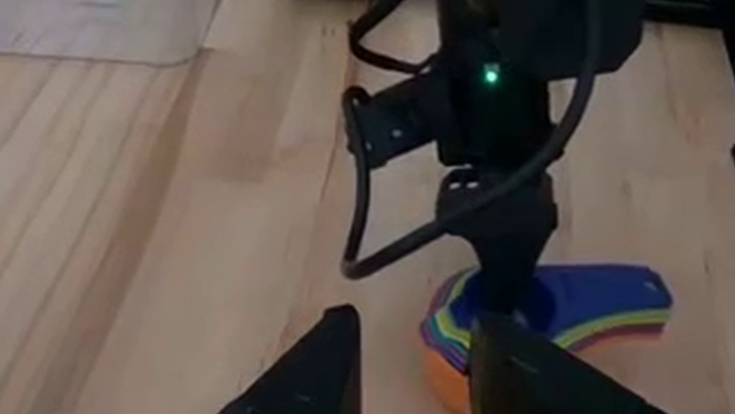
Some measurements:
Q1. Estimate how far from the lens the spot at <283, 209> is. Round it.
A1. about 0.55 m

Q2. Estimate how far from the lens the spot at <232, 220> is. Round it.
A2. about 0.54 m

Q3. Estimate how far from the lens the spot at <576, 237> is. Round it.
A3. about 0.54 m

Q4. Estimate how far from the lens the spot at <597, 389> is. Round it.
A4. about 0.08 m

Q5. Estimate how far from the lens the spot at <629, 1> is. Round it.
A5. about 0.31 m

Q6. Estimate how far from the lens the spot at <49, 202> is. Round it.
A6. about 0.55 m

